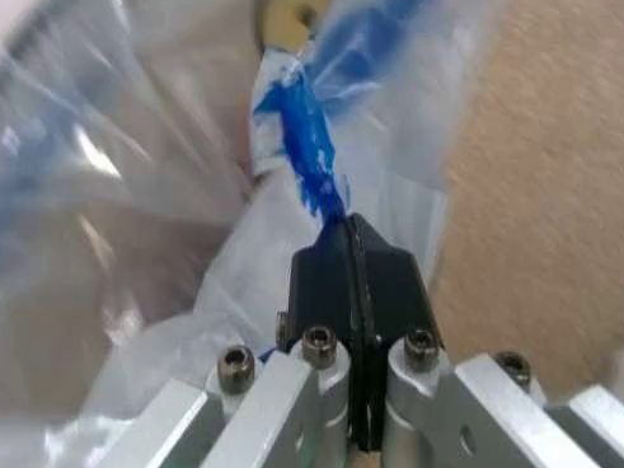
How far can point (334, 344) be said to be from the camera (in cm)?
9.3

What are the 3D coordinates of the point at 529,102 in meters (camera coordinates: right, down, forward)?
(0.243, -0.110, 0.459)

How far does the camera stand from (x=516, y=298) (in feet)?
1.359

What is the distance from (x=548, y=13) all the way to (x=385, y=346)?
0.502 metres

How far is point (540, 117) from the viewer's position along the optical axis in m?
0.454

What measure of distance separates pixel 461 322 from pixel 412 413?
13.80 inches

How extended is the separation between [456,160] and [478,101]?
5.9 cm

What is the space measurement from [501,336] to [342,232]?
1.103 ft

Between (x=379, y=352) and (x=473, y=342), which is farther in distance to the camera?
(x=473, y=342)

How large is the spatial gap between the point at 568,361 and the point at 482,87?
23.5 centimetres

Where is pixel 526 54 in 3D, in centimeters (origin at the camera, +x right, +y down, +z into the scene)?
(24.5, -15.4, 46.8)

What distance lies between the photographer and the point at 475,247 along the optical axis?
431 millimetres

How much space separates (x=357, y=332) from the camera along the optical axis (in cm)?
10.0

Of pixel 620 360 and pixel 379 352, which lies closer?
pixel 379 352

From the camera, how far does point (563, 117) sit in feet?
1.480

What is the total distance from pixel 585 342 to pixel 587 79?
0.220m

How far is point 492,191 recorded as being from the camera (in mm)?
443

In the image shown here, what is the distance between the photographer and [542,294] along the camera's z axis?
41.3 cm

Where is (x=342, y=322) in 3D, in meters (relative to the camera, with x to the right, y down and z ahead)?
(0.008, 0.017, 0.102)

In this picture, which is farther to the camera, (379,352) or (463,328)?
(463,328)

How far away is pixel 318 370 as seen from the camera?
0.303ft
